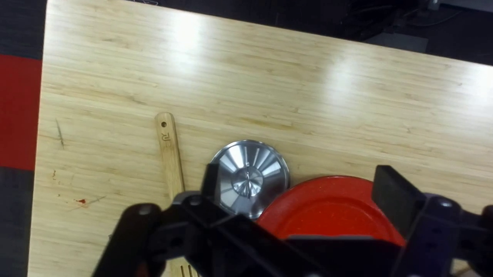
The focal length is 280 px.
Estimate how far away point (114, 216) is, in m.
0.431
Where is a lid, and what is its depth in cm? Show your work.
Position in the image: (250, 178)
Edge pixels: (220, 150), (270, 202)
Size in the image = sqrt((270 - 220)**2 + (202 - 150)**2) = 72 px
Real size ~ 10.5 cm
Distance = focal length * real size / size in the image = 280 * 10.5 / 72 = 40.8 cm
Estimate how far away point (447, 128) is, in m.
0.395
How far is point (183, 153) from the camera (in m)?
0.410
